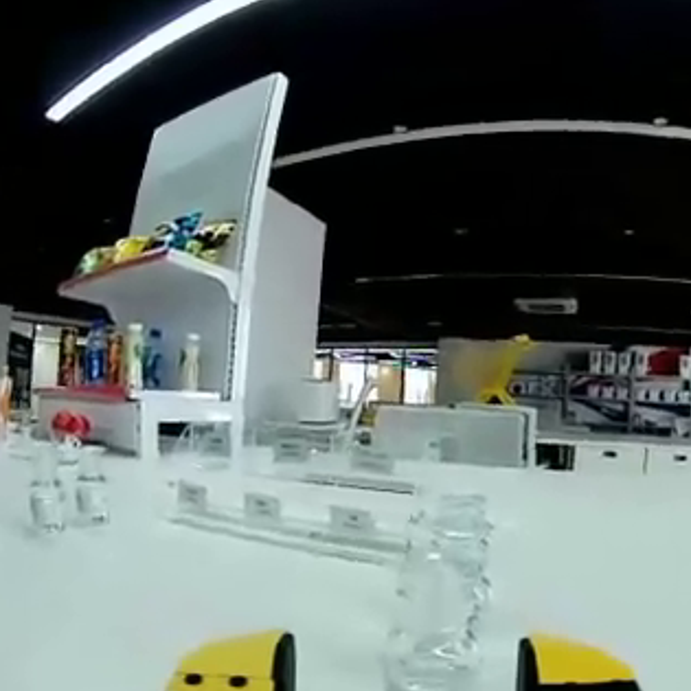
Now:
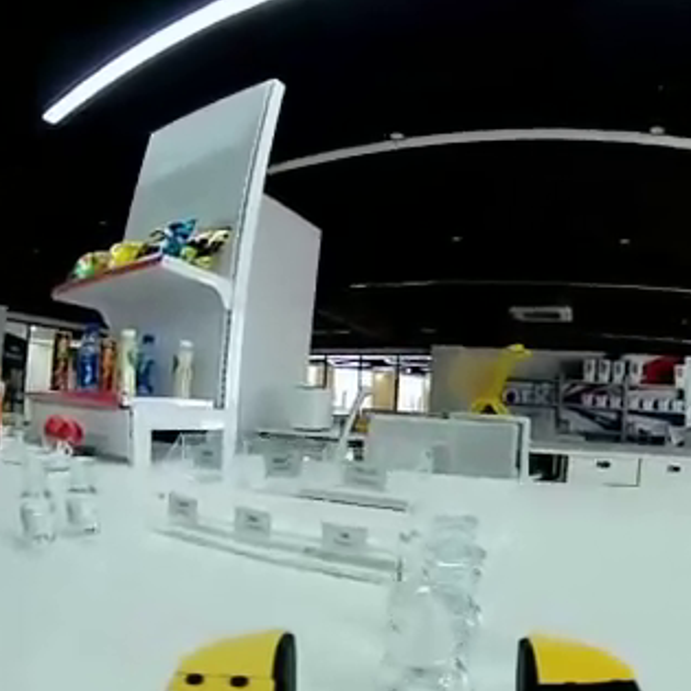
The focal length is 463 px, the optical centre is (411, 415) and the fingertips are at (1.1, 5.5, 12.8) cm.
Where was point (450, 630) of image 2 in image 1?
[461, 593]
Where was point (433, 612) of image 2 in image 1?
[444, 576]
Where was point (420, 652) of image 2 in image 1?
[429, 619]
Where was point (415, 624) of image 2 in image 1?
[425, 589]
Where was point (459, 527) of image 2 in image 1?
[468, 504]
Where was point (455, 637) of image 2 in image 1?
[465, 603]
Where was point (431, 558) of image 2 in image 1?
[439, 529]
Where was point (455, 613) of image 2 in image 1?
[465, 576]
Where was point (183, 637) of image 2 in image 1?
[189, 627]
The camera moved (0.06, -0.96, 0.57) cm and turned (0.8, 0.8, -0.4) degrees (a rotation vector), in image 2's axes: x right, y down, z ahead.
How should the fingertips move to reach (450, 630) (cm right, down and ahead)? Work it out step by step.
Same point in image 1: (461, 593)
Lens distortion: too large to triangulate
Depth by eye ~ 17.5 cm
Right of the camera ~ 1.6 cm
Down from the camera ~ 8.9 cm
Offset = (right, down, depth) - fingertips = (1.6, 8.9, 17.5) - (1.1, 5.5, 12.8) = (0.5, 3.4, 4.7) cm
Would the fingertips close on that exact spot? no
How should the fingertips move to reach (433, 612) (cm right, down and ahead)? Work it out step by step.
Same point in image 1: (444, 576)
Lens distortion: too large to triangulate
Depth by eye ~ 17.7 cm
Right of the camera ~ 0.9 cm
Down from the camera ~ 8.1 cm
Offset = (right, down, depth) - fingertips = (0.9, 8.1, 17.7) - (1.1, 5.5, 12.8) = (-0.2, 2.6, 4.9) cm
Would the fingertips close on that exact spot? no
